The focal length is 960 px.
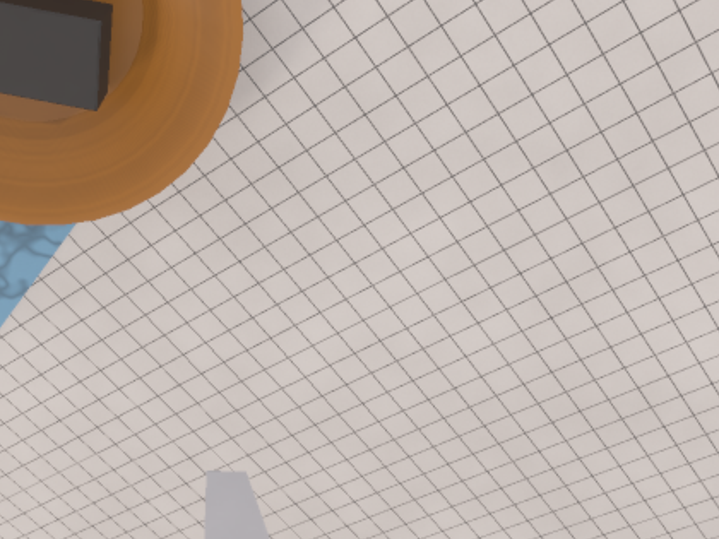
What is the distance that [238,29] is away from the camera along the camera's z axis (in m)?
0.27

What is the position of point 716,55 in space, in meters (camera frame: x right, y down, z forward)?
(0.102, -0.062, 0.295)

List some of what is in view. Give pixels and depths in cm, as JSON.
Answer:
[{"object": "block", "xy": [29, 43], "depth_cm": 27.3}]

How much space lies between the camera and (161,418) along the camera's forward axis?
0.39m

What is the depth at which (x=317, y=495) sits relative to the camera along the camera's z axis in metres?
0.41

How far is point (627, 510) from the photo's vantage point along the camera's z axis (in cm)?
40.4

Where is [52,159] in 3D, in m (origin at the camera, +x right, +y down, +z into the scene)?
(-0.100, -0.036, 0.305)

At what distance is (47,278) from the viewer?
34.6cm

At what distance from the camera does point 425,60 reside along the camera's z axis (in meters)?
0.30

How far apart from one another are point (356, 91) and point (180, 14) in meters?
0.06

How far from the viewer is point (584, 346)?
1.170 feet

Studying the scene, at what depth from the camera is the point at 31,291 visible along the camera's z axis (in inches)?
13.79
